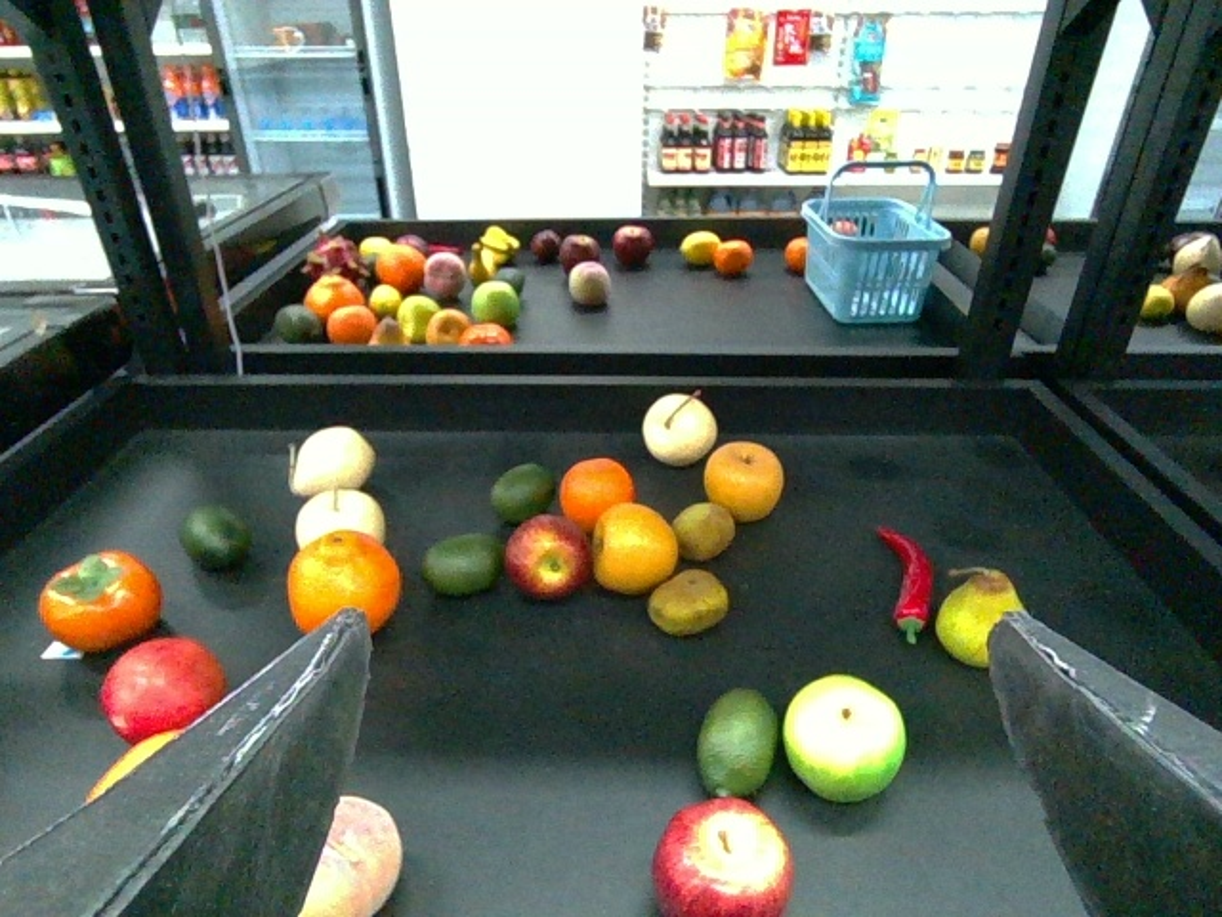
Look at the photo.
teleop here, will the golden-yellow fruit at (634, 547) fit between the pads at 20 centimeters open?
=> yes
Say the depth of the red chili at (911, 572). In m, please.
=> 0.721 meters
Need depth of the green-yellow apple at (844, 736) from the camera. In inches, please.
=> 20.3 inches
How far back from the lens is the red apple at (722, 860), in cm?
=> 43.6 centimeters
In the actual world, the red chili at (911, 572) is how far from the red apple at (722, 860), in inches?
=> 15.1 inches
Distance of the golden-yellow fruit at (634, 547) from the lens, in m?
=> 0.698 meters
